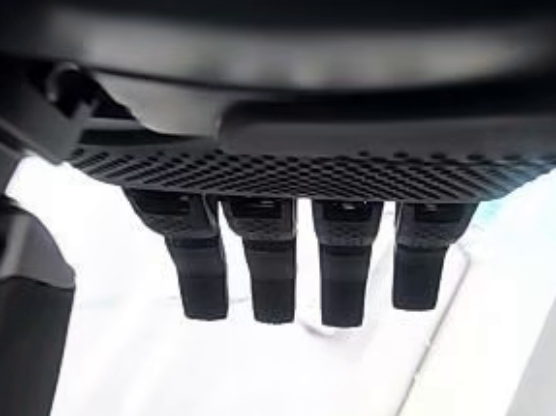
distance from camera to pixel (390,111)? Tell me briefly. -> Estimated at 0.061 metres.
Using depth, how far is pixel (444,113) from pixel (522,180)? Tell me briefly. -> I get 0.030 metres.
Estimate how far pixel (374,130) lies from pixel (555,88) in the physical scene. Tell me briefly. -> It's about 0.018 metres.
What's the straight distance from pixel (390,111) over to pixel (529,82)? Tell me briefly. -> About 0.014 metres.
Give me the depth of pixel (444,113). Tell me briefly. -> It's roughly 0.060 metres from the lens.
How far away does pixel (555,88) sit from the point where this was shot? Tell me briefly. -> Depth: 0.056 metres.
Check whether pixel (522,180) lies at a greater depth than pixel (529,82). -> Yes.
